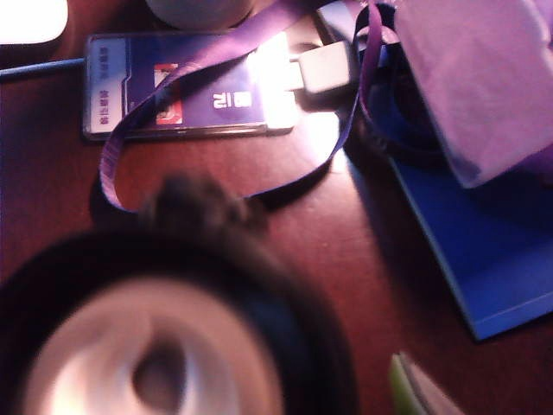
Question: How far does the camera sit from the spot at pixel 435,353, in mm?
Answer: The depth is 175 mm.

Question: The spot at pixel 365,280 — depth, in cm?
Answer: Maybe 18.3 cm.

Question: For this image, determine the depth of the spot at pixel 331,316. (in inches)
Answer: 6.9 in or so.

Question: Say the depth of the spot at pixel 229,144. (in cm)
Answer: Estimated at 20.0 cm.

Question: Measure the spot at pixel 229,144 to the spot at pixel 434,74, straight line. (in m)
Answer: About 0.101 m, straight-line.

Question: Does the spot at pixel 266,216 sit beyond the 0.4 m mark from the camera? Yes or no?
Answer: No.

